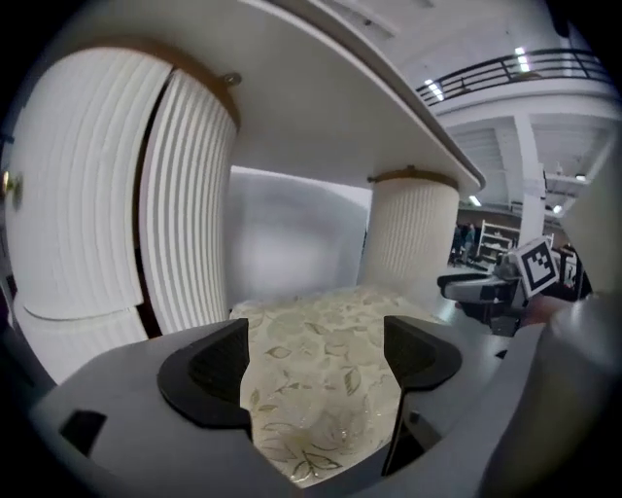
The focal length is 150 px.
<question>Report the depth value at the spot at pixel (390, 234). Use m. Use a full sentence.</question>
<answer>From where the picture was taken, the spot at pixel (390, 234) is about 0.382 m away.</answer>
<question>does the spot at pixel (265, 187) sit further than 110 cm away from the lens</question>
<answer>No.</answer>
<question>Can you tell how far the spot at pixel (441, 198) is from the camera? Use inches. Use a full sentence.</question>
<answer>The spot at pixel (441, 198) lies at roughly 11.7 in from the camera.</answer>
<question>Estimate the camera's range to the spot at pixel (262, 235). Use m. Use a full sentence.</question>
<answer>From the viewpoint of this photo, the spot at pixel (262, 235) is 0.622 m away.</answer>
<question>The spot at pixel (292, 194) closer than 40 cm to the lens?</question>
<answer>No.</answer>
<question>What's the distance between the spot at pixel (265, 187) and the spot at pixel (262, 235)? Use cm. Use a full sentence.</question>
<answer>As the crow flies, the spot at pixel (265, 187) to the spot at pixel (262, 235) is 21.0 cm.</answer>
